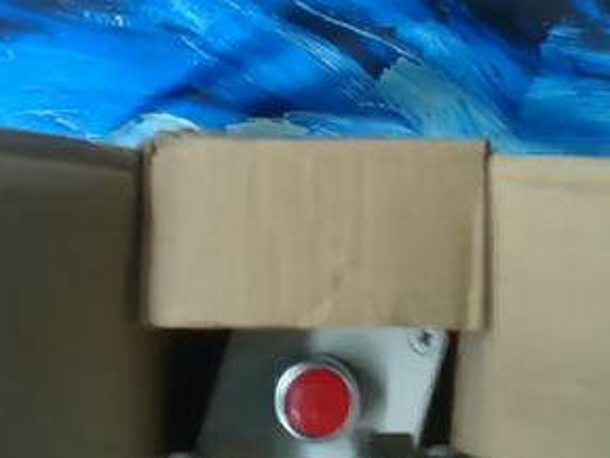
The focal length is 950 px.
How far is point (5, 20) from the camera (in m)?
0.42
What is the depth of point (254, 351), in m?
0.33
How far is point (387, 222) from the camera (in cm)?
28.6
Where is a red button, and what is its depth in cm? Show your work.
Position in the image: (319, 397)
Edges: (317, 366), (317, 437)
Apparent size = 437 − 366 = 71 px
True size ≈ 2.4 cm
Depth = focal length × true size ÷ apparent size = 950 × 2.4 ÷ 71 = 32.1 cm
